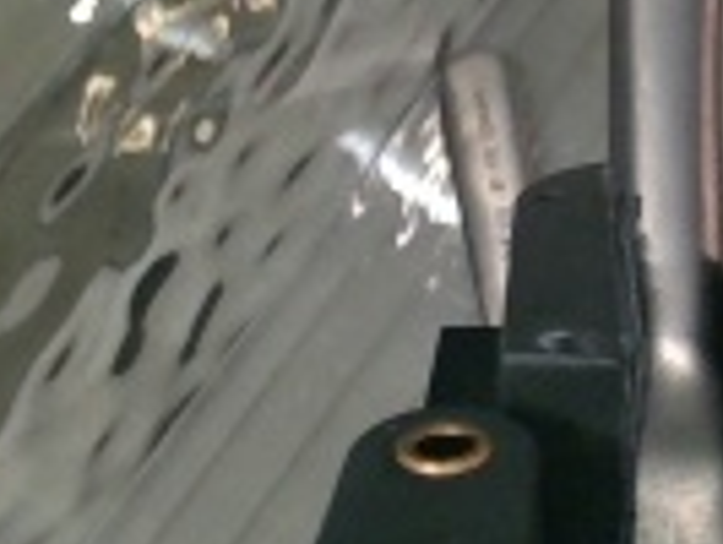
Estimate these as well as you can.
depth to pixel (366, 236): 188 mm
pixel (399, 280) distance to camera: 185 mm
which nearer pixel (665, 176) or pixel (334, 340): pixel (665, 176)
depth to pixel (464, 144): 190 mm
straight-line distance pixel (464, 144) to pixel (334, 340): 37 mm
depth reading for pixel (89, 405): 186 mm
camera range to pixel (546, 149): 189 mm
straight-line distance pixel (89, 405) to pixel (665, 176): 116 mm
